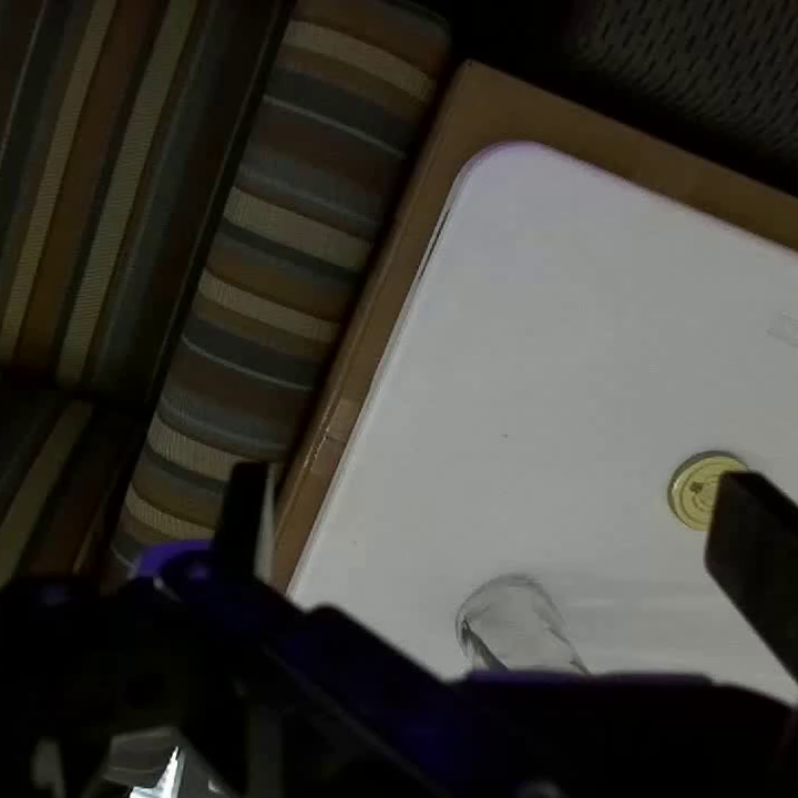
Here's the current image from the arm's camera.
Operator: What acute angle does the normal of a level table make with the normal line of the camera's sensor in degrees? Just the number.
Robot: 17
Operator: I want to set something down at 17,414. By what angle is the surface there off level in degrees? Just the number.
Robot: 70
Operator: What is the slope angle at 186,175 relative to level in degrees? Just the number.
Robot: 1
